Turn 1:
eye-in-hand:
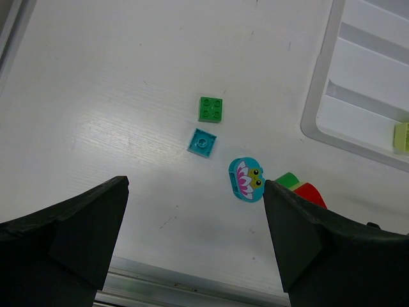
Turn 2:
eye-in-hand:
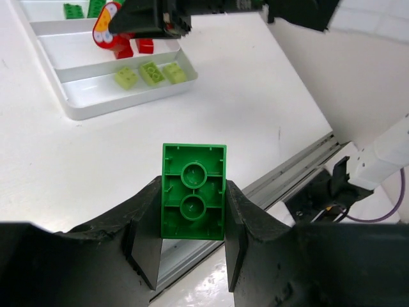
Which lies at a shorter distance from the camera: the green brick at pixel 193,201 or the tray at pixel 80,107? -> green brick
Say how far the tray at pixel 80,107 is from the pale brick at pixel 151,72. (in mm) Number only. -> 167
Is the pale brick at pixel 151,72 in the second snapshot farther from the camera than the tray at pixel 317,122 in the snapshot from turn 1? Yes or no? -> yes
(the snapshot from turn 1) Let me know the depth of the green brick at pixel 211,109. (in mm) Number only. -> 355
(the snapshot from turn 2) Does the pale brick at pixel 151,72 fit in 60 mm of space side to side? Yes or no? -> yes
